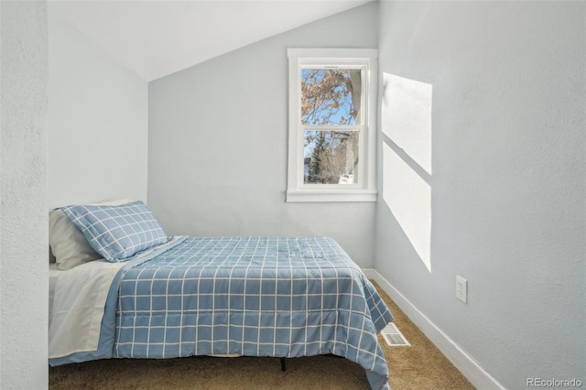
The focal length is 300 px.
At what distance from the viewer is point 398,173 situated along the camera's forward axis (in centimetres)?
245

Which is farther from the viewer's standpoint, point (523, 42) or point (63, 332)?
point (63, 332)

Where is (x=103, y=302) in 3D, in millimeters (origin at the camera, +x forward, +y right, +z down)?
(1429, -903, 514)

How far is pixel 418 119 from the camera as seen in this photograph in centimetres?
208

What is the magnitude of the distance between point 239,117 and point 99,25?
1294mm

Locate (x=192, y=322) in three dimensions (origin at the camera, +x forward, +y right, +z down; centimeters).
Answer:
(145, -49, 62)

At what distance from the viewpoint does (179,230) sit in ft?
9.86

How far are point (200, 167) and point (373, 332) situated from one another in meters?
2.24

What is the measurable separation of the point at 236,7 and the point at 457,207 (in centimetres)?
217

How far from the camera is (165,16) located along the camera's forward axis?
2168 millimetres

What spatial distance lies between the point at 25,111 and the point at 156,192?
2318 mm

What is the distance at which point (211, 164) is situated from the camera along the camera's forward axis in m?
2.99

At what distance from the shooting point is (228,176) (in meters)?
3.00

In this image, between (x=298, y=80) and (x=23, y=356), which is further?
(x=298, y=80)

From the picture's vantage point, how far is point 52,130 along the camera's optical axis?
178 centimetres

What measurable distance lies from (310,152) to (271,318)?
1976 millimetres

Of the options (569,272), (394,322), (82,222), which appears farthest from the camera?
(394,322)

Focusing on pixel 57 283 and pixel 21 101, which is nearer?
pixel 21 101

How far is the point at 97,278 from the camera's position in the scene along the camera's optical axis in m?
1.46

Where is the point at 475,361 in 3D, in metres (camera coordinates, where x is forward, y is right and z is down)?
(1.46, 0.89, 0.81)

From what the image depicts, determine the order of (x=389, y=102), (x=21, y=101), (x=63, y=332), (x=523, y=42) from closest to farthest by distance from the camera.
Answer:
(x=21, y=101) < (x=523, y=42) < (x=63, y=332) < (x=389, y=102)

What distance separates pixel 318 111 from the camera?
3.11m

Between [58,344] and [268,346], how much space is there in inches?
39.1
